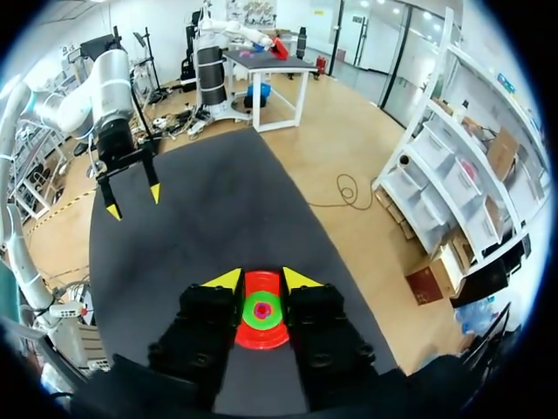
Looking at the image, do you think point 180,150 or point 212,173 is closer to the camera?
point 212,173

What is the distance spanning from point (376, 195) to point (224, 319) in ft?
5.553

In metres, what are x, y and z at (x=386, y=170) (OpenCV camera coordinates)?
(1.007, -0.282, 1.326)

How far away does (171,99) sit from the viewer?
2310 mm

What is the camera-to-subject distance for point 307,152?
1689 millimetres

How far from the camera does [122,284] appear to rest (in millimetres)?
332

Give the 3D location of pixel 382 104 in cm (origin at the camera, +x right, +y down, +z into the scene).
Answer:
(212.6, -185.9, 259.8)

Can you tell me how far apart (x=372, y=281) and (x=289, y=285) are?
4.247 ft

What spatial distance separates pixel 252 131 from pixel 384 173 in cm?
127.7

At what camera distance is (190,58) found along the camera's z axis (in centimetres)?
193.7

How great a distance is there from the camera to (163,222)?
0.438 metres

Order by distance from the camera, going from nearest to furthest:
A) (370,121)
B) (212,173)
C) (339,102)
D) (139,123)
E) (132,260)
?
(132,260), (212,173), (139,123), (370,121), (339,102)

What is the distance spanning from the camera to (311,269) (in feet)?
1.286

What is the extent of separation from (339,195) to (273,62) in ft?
4.148

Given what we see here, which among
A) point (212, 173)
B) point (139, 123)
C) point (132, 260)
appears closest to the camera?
point (132, 260)

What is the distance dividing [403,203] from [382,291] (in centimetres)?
72.0

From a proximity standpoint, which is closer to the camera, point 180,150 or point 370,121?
point 180,150

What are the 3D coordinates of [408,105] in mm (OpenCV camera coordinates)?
(2460, -1733, 2190)

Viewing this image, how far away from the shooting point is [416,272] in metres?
0.933

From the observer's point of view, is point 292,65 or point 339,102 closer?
point 292,65

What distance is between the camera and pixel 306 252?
0.414m

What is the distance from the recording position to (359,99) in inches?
101.71

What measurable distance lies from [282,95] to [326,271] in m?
2.551
